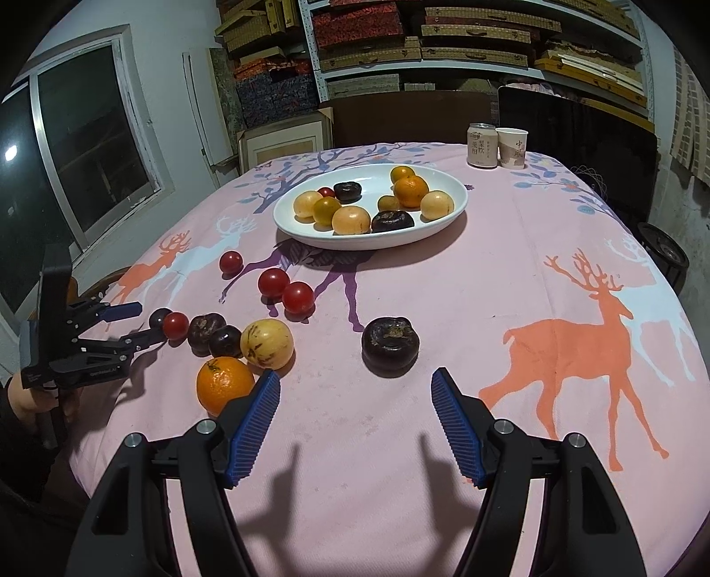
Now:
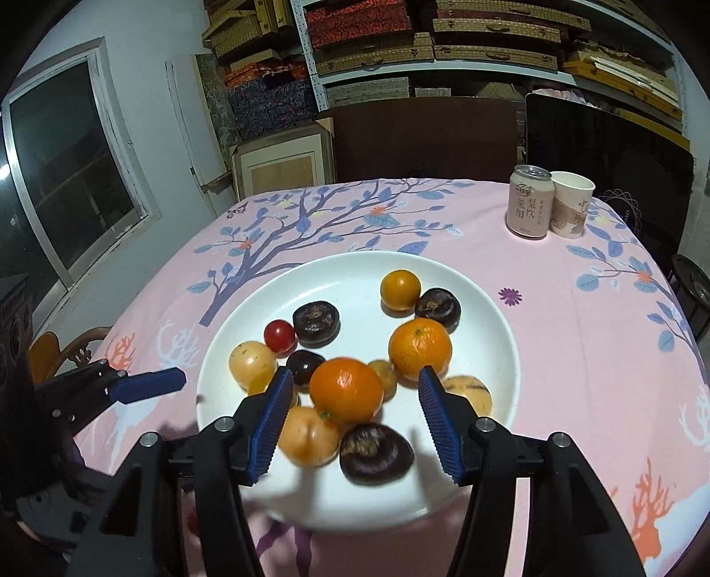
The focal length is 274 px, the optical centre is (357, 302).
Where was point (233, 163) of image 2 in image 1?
[240, 147]
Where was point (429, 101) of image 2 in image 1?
[416, 94]
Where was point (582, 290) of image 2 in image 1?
[517, 187]
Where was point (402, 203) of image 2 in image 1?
[395, 154]
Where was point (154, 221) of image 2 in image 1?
[166, 194]
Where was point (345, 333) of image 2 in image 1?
[365, 198]
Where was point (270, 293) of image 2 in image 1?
[315, 183]
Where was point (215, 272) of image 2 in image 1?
[259, 193]
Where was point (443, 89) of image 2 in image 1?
[428, 84]
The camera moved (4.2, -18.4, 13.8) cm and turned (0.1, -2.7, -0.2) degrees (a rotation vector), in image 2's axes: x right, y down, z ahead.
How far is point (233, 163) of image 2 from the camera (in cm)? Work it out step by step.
Match in image 1: (240, 147)
Lens distortion: too large to triangulate
Estimated depth ~ 131.6 cm
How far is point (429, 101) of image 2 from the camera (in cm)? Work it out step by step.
Match in image 1: (416, 94)
Lens distortion: too large to triangulate
Estimated depth ~ 89.2 cm
